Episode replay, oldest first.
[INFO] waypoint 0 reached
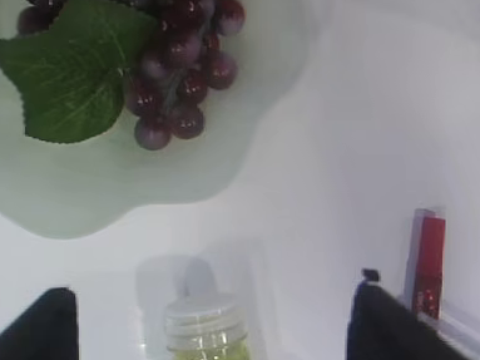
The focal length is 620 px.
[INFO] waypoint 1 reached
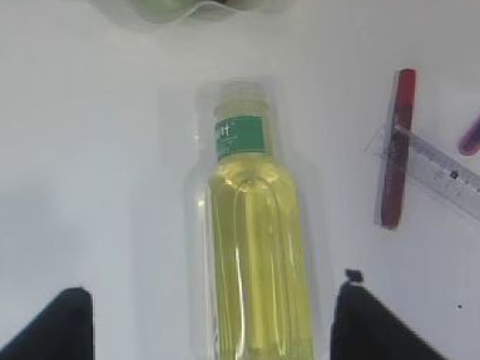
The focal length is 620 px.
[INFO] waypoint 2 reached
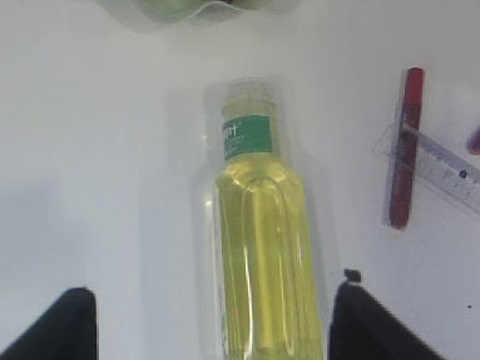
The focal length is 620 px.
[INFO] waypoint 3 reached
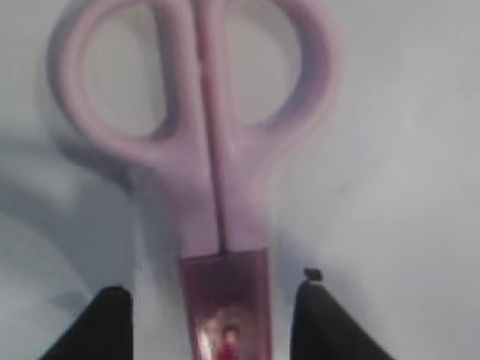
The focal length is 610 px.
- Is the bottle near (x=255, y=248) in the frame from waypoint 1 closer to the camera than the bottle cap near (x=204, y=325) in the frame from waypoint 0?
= No
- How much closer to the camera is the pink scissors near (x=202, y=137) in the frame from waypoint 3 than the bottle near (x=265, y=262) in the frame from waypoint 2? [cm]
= 28.6
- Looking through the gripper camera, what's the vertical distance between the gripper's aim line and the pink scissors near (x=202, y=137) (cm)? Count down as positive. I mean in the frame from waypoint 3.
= -3.6
